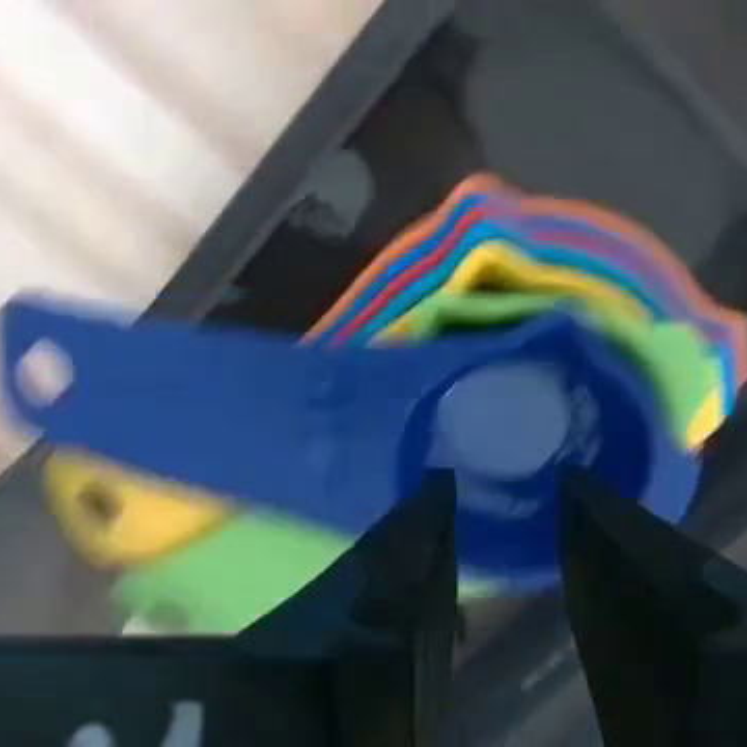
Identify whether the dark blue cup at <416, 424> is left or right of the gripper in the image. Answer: left
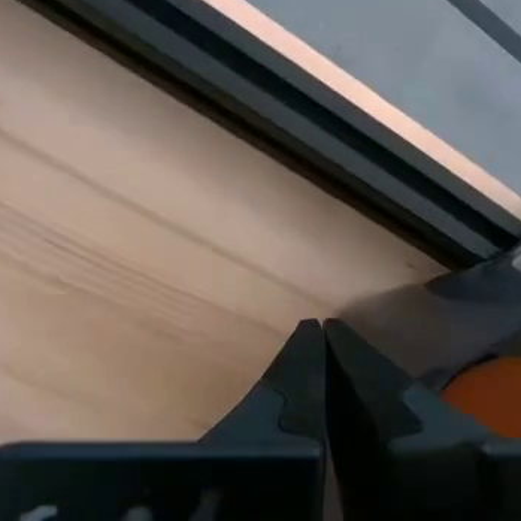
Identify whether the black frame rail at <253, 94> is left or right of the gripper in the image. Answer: left
